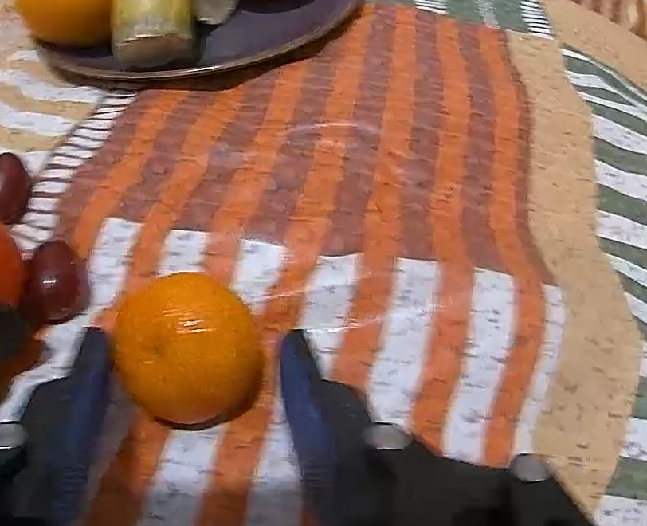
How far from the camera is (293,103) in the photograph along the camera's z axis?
19.7cm

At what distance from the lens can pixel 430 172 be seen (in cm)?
18.6

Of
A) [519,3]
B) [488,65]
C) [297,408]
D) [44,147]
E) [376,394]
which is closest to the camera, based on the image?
[297,408]

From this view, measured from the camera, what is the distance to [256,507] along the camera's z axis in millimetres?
106

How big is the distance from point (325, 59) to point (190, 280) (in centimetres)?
14.1

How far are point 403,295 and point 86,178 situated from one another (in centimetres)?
11.9

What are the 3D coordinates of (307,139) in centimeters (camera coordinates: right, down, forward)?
(-0.5, -4.6, 18.4)

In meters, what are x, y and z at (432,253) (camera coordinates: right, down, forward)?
(0.034, -0.003, 0.152)

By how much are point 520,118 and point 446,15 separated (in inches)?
3.72

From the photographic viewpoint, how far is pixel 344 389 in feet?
0.328

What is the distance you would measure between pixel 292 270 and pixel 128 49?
0.121 metres

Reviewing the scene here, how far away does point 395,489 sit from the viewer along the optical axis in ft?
0.234

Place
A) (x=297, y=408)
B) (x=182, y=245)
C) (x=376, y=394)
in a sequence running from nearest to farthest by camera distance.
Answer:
1. (x=297, y=408)
2. (x=376, y=394)
3. (x=182, y=245)

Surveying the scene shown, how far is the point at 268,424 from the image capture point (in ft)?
0.395

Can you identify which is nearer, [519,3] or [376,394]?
[376,394]

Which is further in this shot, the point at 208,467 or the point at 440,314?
the point at 440,314

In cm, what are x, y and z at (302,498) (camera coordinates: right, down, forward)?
(-0.2, 5.6, 10.8)

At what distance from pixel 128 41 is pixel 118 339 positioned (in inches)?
5.21

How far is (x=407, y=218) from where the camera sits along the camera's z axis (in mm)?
170

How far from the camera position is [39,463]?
6.6 centimetres

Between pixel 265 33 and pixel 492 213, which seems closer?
pixel 492 213

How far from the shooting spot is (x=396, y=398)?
124 millimetres
